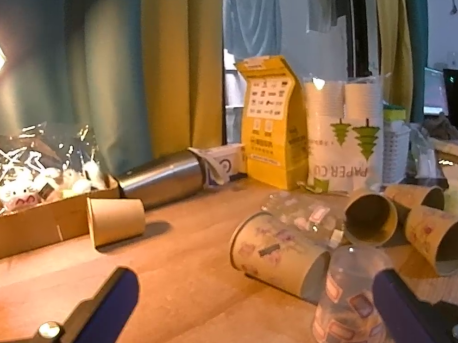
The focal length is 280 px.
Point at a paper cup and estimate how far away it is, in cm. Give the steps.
Location: (269, 251)
Endpoints: (268, 283), (295, 229)
Size in the image = √((295 - 268)² + (283 - 229)²) = 60 px
Physical size ≈ 5.9 cm
Depth = focal length · physical size / size in the image = 280 · 5.9 / 60 = 27.5 cm
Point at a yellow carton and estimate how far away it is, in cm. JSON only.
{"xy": [274, 115], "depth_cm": 53.3}
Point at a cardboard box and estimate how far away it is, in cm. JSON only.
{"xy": [47, 223], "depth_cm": 34.2}
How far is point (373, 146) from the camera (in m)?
0.470
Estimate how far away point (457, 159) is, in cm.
49.2
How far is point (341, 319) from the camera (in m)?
0.191
